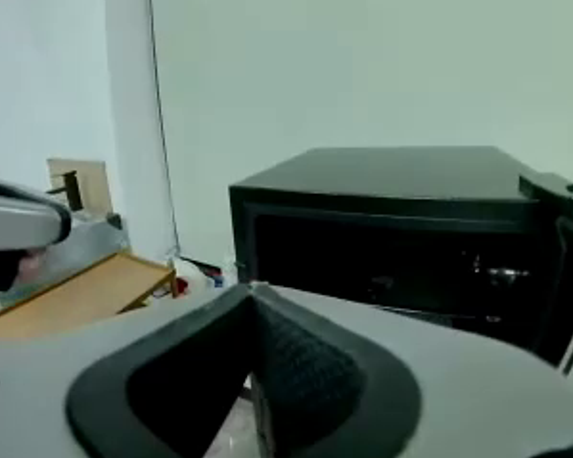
How much is the distance from the surface at x=85, y=194 to the surface at x=135, y=50, in millimetres? Digits only. 667
Point to the fridge. If something is missing from the image, reply "n/a". x=399, y=219
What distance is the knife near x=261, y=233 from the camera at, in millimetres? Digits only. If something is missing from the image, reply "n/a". n/a
